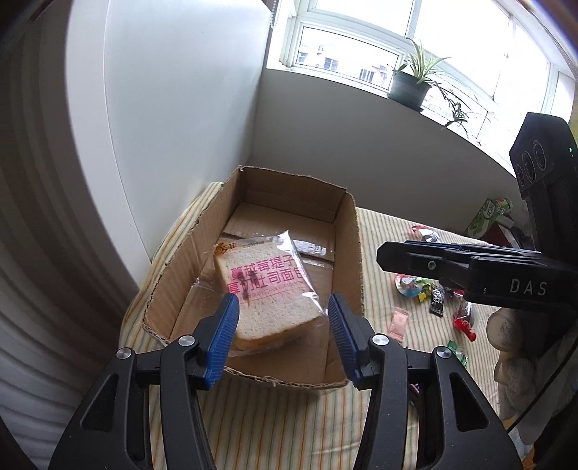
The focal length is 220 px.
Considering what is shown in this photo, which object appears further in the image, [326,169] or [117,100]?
[326,169]

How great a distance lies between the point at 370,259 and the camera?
0.307 meters

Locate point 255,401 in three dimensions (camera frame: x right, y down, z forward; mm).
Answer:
(-26, 144, 159)

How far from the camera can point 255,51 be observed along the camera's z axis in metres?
0.412

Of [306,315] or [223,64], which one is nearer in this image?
[306,315]

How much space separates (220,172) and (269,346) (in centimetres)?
38.2

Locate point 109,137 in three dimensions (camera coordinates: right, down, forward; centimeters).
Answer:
(-12.7, -7.5, 11.0)

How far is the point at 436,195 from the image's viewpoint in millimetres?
780

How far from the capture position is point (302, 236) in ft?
1.018

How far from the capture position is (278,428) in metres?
0.143

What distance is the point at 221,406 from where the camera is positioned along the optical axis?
149mm

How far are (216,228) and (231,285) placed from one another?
0.314 feet

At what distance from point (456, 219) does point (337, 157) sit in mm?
684

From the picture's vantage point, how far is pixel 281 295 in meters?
0.198

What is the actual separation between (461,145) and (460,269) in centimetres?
88.6

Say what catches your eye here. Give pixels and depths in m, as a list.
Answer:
- pink sachet (397, 323): 0.235 m
- wrapped bread slice (269, 296): 0.196 m

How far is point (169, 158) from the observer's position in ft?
0.735

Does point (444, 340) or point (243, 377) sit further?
point (444, 340)
